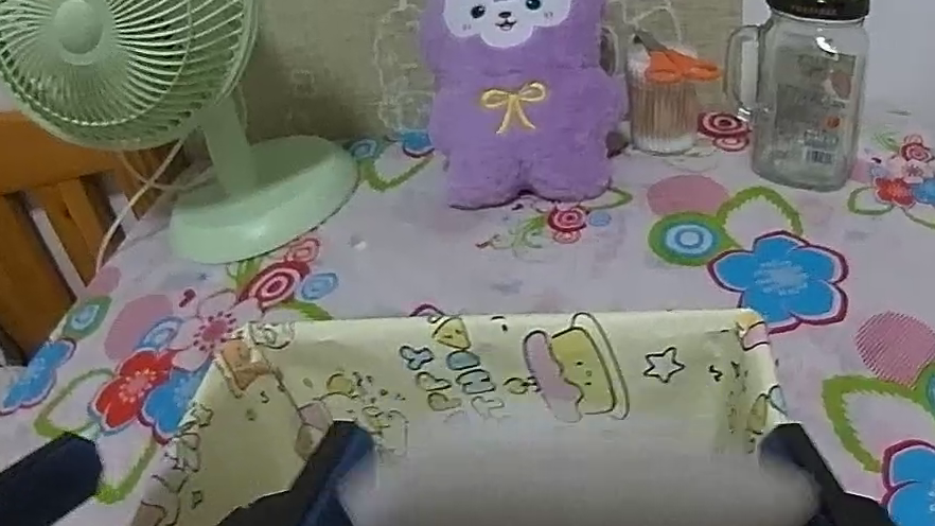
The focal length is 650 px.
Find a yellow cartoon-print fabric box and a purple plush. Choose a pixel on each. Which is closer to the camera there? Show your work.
Yellow cartoon-print fabric box: at (402, 378), depth ≈ 23.0 cm
Purple plush: at (526, 109), depth ≈ 42.9 cm
Depths: 23.0 < 42.9
Answer: yellow cartoon-print fabric box
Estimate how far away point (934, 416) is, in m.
0.277
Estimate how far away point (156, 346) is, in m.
0.376
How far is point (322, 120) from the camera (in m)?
0.581
